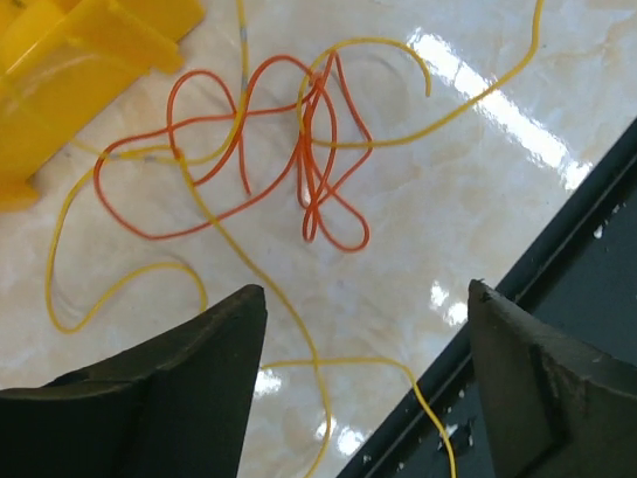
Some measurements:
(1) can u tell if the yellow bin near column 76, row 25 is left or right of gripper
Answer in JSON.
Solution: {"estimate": "left"}
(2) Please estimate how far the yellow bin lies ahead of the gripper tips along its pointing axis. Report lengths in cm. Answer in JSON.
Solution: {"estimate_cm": 4.4}
